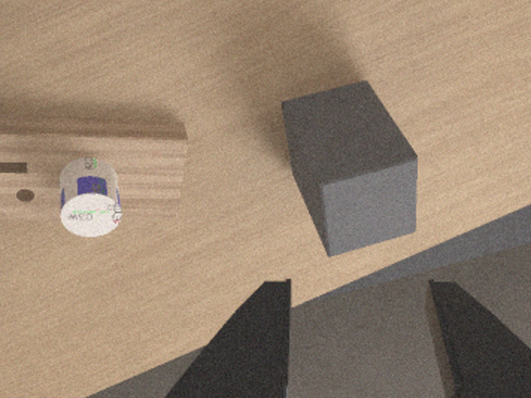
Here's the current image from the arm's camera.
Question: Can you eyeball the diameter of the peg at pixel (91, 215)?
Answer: 2.5 cm

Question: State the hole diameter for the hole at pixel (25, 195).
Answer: 0.8 cm

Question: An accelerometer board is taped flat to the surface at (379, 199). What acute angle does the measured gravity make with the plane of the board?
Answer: 90 degrees

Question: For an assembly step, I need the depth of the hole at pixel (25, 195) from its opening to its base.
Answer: 0.5 cm

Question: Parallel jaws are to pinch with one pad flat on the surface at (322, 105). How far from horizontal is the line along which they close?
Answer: 0 degrees

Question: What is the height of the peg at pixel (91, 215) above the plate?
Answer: 2.6 cm

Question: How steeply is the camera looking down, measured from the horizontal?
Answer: 47 degrees

